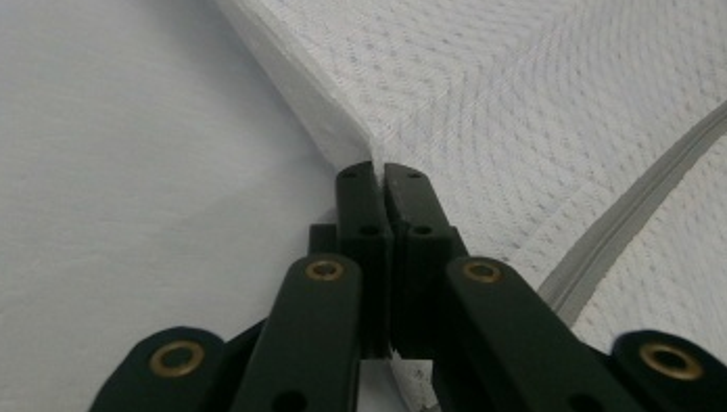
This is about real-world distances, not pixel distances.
est. distance point (88, 15) to point (393, 118) - 81 millimetres.
est. distance point (88, 187) to point (245, 216) - 34 millimetres.
est. distance point (569, 335) to point (26, 314) - 95 millimetres.
distance camera to point (569, 335) - 63 millimetres.
point (88, 15) observed depth - 106 millimetres.
depth to point (26, 314) - 83 millimetres.
camera-to-point (245, 216) distance - 106 millimetres.
point (88, 187) camera range - 94 millimetres.
